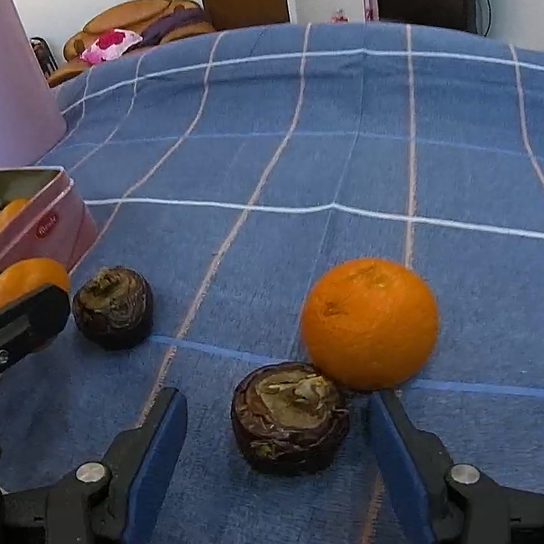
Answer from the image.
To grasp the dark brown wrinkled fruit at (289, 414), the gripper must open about 0.034 metres.
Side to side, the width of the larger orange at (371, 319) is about 0.043 metres.
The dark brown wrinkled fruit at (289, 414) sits 0.109 metres from the camera.
